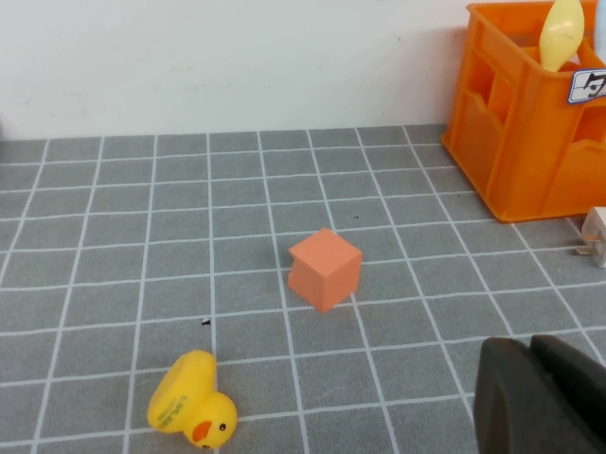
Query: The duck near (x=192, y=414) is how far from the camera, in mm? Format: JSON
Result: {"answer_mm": 296}
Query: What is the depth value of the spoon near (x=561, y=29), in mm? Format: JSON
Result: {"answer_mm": 432}
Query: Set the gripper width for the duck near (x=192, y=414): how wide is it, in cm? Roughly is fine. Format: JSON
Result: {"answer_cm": 4}
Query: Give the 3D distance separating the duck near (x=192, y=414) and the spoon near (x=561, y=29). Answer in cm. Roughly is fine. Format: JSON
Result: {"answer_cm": 38}
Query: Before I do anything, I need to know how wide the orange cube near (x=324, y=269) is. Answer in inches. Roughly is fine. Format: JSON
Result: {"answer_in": 2}
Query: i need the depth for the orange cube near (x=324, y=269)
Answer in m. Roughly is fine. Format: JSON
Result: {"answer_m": 0.37}
